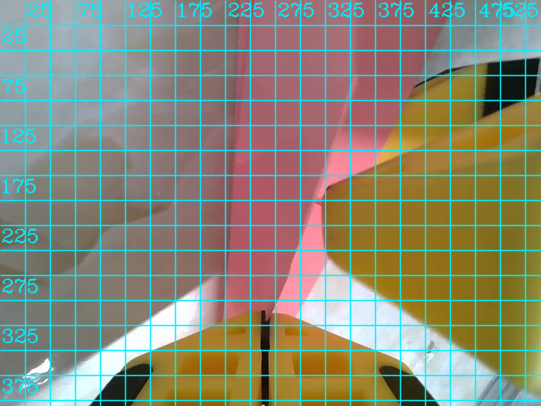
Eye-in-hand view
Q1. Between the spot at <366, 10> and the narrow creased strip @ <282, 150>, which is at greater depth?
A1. spot at <366, 10>

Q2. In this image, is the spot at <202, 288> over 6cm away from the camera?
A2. Yes.

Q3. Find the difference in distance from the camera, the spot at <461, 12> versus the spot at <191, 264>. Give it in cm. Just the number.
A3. 5.8

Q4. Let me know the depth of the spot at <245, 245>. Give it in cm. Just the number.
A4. 10.2

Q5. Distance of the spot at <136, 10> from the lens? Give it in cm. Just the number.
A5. 8.2

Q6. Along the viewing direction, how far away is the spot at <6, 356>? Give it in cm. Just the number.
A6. 8.0

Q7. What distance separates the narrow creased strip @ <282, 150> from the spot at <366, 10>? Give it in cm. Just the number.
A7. 5.9

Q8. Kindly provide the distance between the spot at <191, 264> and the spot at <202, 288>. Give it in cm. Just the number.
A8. 1.0

